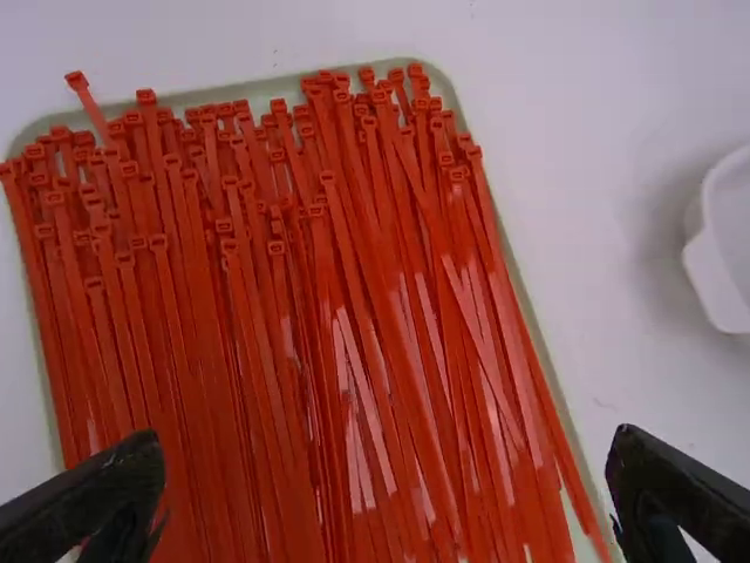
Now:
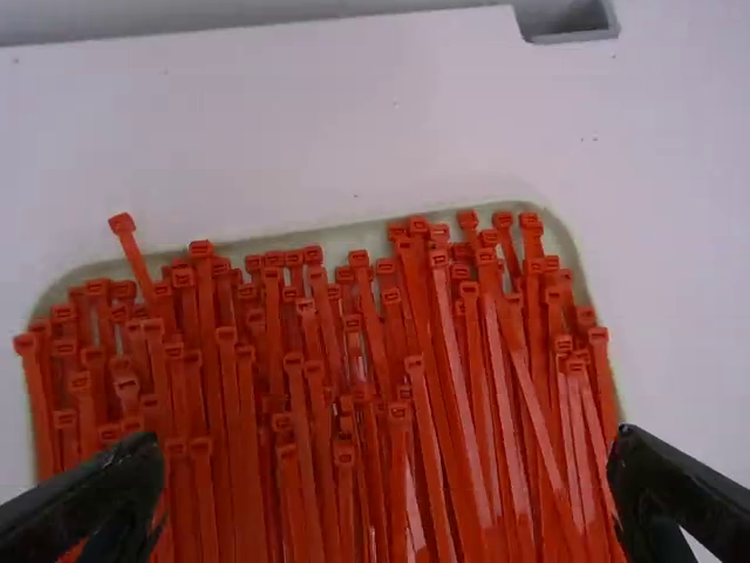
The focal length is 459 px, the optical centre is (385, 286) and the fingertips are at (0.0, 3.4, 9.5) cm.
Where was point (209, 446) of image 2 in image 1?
[165, 241]
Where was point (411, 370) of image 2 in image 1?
[325, 182]
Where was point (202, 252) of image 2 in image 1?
[146, 98]
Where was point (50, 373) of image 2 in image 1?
[28, 196]
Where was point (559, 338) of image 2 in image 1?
[442, 154]
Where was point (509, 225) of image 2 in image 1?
[401, 79]
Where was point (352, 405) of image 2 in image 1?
[279, 211]
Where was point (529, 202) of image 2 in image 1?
[415, 58]
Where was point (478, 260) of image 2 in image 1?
[375, 100]
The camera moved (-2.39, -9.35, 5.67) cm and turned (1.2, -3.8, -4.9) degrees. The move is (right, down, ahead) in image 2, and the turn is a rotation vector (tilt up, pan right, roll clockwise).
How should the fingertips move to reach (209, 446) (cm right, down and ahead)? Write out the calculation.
Same point in image 1: (165, 241)
Lens distortion: small
Corrected for the turn = (165, 241) rotated by (-1.2, 3.8, 4.9) degrees = (206, 235)
Parallax in y = 235 - 446 = -211 px
Pixels from centre = 235 - 286 = -51 px
Depth = (focal length * move down - pixels from centre * move ahead) / parallax = (459 * (-9.35) - (-51) * 5.67) / (-211) = (-4291.65 - (-289.17)) / (-211) = -4002.48 / (-211) = 19.0 cm
Right of the camera = (x - centre x) * depth / focal length = (209 - 385) * 19.0 / 459 = -7.3 cm
Down from the camera = (y - centre y) * depth / focal length = (446 - 286) * 19.0 / 459 = 6.6 cm
Offset = (right, down, depth) - fingertips = (-7.3, 6.6, 19.0) - (0.0, 3.4, 9.5) = (-7.3, 3.2, 9.5) cm
Between the fingers? no
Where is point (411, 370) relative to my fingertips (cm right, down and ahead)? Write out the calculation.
Same point in image 1: (325, 182)
Lens distortion: small
Corrected for the turn = (325, 182) rotated by (-1.2, 3.8, 4.9) degrees = (364, 189)
Parallax in y = 189 - 370 = -181 px
Pixels from centre = 189 - 286 = -97 px
Depth = (focal length * move down - pixels from centre * move ahead) / parallax = (459 * (-9.35) - (-97) * 5.67) / (-181) = (-4291.65 - (-549.99)) / (-181) = -3741.66 / (-181) = 20.7 cm
Right of the camera = (x - centre x) * depth / focal length = (411 - 385) * 20.7 / 459 = 1.2 cm
Down from the camera = (y - centre y) * depth / focal length = (370 - 286) * 20.7 / 459 = 3.8 cm
Offset = (right, down, depth) - fingertips = (1.2, 3.8, 20.7) - (0.0, 3.4, 9.5) = (1.2, 0.4, 11.2) cm
Between the fingers? no
